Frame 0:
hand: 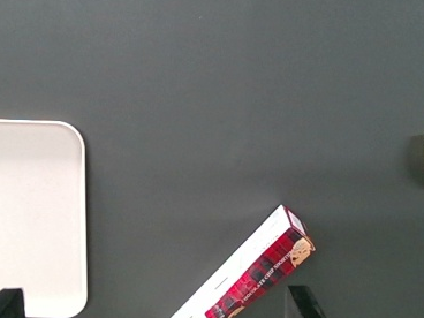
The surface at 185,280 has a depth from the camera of 58.9 centimeters.
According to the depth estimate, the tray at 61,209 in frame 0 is 55.4 centimeters from the camera.
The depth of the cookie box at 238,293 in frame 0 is 51.6 centimeters.
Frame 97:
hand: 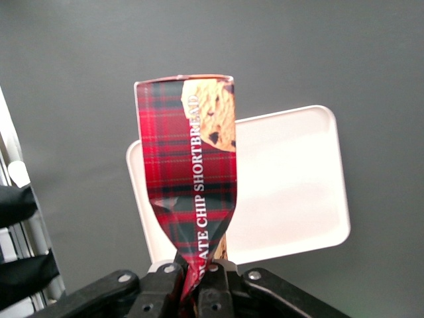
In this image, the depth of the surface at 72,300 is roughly 9.4 centimeters.
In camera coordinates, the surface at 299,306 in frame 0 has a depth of 13.3 centimeters.
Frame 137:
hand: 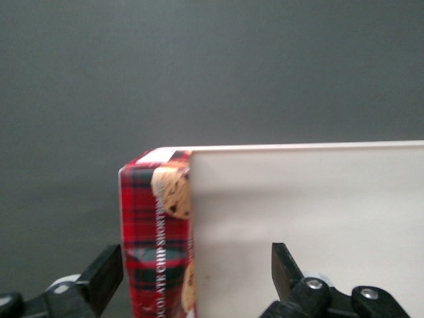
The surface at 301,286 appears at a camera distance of 10.2 centimeters.
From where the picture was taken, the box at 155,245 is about 13.3 centimeters away.
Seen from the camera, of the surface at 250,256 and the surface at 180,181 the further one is the surface at 250,256.
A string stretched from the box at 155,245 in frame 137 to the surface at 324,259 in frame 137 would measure 17.6 centimeters.
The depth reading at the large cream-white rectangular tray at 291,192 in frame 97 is 47.7 centimeters.
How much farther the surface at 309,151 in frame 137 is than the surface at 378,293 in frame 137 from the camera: 14.0 centimeters.
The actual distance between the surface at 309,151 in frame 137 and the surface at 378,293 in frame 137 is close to 15.4 centimeters.
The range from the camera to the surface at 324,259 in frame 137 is 23.8 centimeters.
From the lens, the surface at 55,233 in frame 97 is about 50.1 centimeters away.
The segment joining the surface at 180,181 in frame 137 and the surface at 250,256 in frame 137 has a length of 13.8 centimeters.
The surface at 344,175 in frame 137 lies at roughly 23.5 centimeters from the camera.
